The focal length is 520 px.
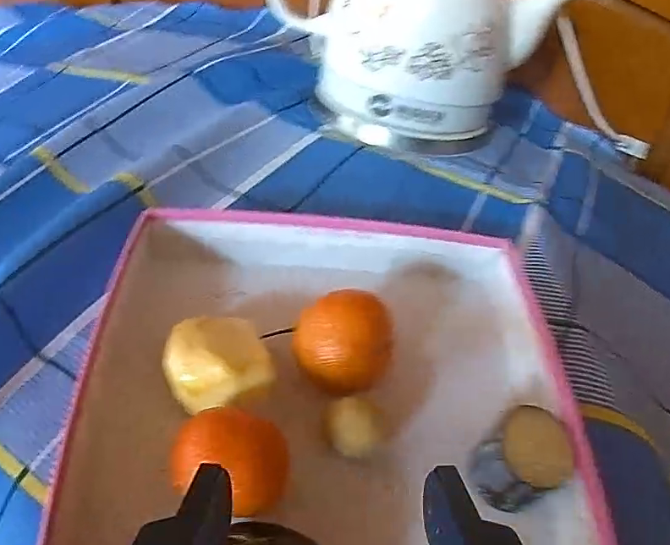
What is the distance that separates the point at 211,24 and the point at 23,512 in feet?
1.939

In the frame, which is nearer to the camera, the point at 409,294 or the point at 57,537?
the point at 57,537

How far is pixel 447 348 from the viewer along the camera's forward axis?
239mm

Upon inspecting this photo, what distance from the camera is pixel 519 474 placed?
165mm

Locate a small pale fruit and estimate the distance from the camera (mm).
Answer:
[354,425], 180 mm

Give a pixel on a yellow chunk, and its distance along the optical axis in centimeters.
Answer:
(216, 363), 18.0 centimeters

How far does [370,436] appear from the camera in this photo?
179 millimetres

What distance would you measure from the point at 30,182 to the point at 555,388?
1.037ft

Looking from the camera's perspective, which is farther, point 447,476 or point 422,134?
point 422,134

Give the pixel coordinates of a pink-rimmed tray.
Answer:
(548, 333)

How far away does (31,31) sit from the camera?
21.67 inches

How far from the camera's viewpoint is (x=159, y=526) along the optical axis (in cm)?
8.2

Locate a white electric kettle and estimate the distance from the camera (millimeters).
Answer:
[418,37], 334 millimeters

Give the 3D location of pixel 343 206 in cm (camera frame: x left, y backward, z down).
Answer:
(-0.5, -31.8, -4.0)

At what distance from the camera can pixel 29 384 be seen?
19.4cm

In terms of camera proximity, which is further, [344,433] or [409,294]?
[409,294]

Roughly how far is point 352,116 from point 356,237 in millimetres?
166

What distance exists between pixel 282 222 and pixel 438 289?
87 millimetres

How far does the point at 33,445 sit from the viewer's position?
0.172 meters

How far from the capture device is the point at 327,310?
0.197m

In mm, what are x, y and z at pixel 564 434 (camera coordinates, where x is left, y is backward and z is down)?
(-89, -179, 60)
